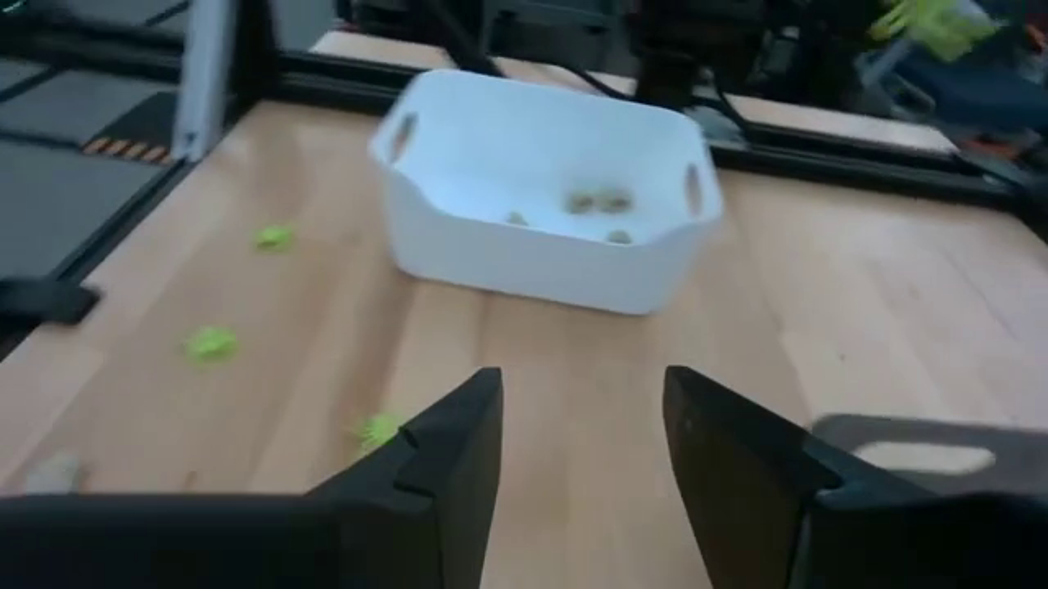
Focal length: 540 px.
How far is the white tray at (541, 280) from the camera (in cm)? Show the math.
True size ~ 18.5 cm
Edge pixels: (375, 162), (715, 223)
Apparent size = sqrt((715 - 375)**2 + (223 - 162)**2) = 345 px
Depth = focal length * true size / apparent size = 540 * 18.5 / 345 = 29.0 cm
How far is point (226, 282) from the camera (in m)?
0.314
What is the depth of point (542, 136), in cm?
39.2
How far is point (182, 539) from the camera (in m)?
0.037
